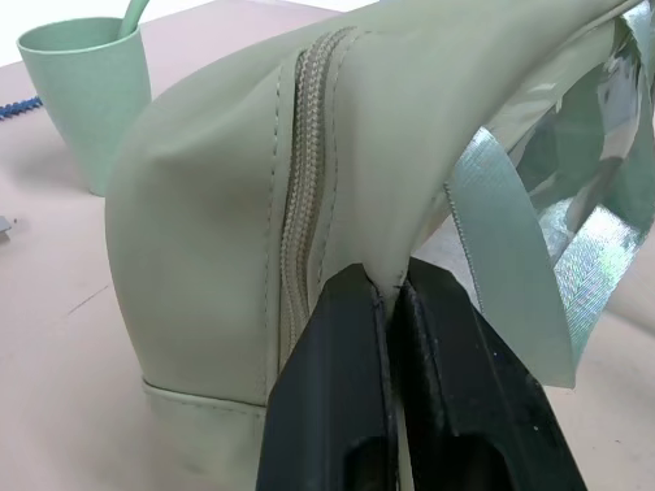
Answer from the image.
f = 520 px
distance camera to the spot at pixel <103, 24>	0.341m
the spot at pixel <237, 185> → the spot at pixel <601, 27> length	0.098m
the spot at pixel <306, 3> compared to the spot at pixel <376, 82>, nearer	the spot at pixel <376, 82>
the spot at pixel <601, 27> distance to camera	0.125m
